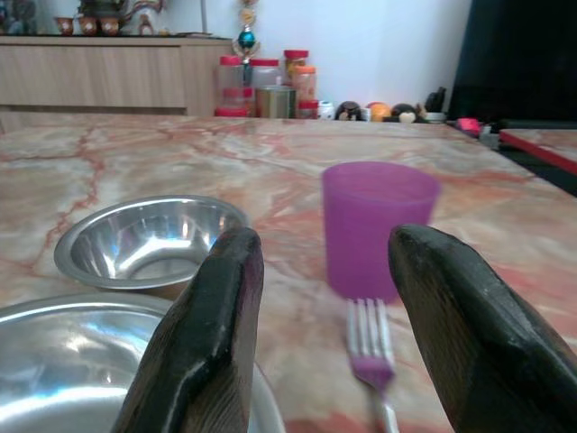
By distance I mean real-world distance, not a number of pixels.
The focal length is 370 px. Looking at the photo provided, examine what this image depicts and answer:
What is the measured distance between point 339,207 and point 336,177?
0.03m

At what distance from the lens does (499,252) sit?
1.028ft

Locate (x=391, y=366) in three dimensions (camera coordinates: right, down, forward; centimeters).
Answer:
(5.6, 8.4, 19.5)

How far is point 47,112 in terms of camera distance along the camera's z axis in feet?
3.32

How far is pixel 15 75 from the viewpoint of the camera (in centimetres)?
96.6

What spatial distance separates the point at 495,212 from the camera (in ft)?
1.28

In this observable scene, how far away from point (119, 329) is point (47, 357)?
0.03 meters

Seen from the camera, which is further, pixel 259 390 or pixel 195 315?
pixel 259 390

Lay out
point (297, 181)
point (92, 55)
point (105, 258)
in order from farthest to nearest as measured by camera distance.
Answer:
point (92, 55), point (297, 181), point (105, 258)

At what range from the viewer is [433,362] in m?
0.08

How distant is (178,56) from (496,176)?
0.78m

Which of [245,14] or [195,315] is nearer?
[195,315]

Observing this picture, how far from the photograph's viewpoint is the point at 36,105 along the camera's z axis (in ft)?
3.30

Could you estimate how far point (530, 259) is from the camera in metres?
0.30

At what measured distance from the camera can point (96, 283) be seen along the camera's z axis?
0.20 meters

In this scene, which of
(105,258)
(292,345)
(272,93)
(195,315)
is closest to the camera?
(195,315)

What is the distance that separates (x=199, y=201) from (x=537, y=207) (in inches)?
14.56

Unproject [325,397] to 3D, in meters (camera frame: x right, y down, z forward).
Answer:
(0.019, 0.093, 0.181)

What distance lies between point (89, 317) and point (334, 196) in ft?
0.47

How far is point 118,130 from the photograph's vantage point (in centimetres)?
71.9

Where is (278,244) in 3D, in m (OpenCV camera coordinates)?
(-0.009, 0.029, 0.316)

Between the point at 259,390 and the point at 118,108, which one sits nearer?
the point at 259,390

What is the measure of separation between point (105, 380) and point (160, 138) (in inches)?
22.13
